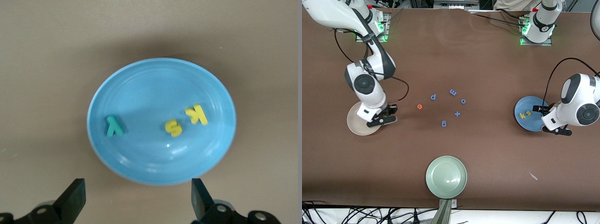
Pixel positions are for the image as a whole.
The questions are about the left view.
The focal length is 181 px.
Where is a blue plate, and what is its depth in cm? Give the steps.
Location: (153, 88)
Opposite edges: (86, 121), (235, 121)
Size in pixels = 235 - 86 = 149 px
True size ≈ 19.3 cm
Distance from the camera = focal length × true size / size in pixels = 181 × 19.3 / 149 = 23.4 cm
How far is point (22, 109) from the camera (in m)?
0.254
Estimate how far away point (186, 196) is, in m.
0.337
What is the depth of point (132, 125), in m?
0.260
